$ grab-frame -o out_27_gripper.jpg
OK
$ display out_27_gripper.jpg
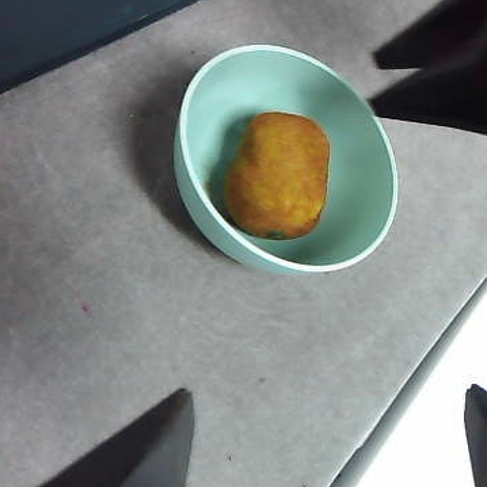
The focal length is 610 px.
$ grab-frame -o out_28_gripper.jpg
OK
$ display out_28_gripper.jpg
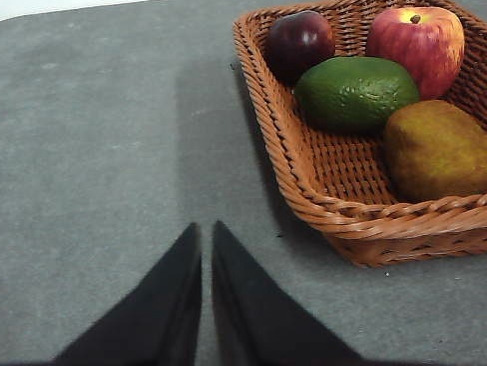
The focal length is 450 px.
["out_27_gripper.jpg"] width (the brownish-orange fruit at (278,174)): 51 mm.
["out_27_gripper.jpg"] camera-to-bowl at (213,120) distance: 331 mm.
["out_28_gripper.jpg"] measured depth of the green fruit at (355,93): 305 mm.
